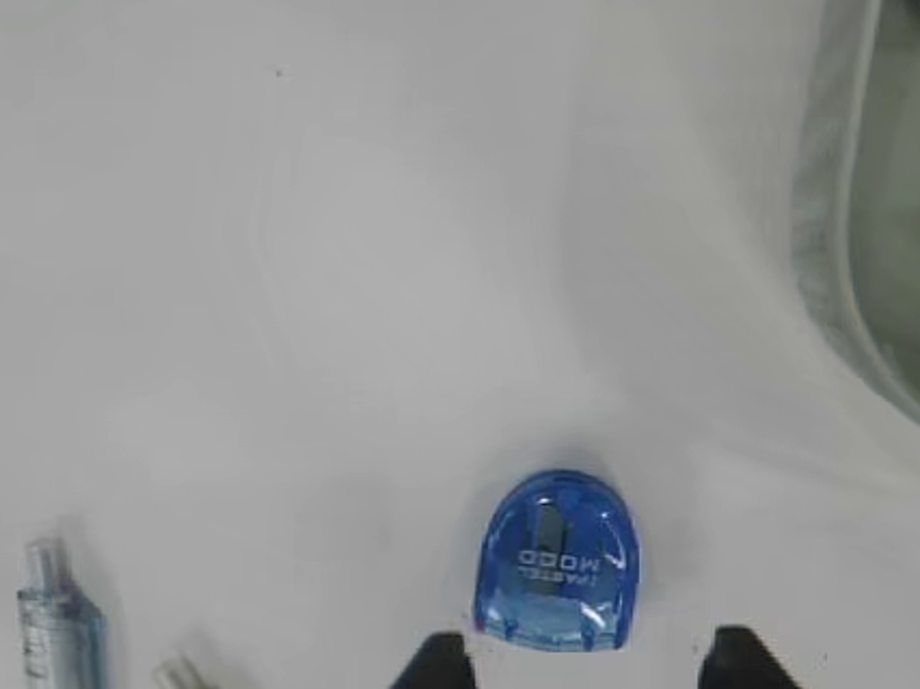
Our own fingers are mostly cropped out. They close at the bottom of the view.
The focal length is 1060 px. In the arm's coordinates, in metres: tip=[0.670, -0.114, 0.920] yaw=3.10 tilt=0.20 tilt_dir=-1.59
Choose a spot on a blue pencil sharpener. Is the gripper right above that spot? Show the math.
Blue pencil sharpener: at (560, 549)
Going straight down, the gripper lands at: (573, 421)
Error right in the image ~ -0.003 m
Error up in the image ~ -0.026 m
Image right, in the arm's axes = (cos(yaw), sin(yaw)) = (cos(3.10), sin(3.10)) = (-0.999, 0.042)
Image up, in the arm's axes = (-sin(yaw), cos(yaw)) = (-0.042, -0.999)
Move = error right * image right + error up * image up = -0.003 * (-0.999, 0.042) + (-0.026) * (-0.042, -0.999) = (0.004, 0.026) m
New position = tip + move = (0.670, -0.114) + (0.004, 0.026) = (0.674, -0.088) m
Distance to move = sqrt(0.004**2 + 0.026**2) = 0.026 m
Lined up (within 0.02 m)? 0.026 >= 0.02, so no
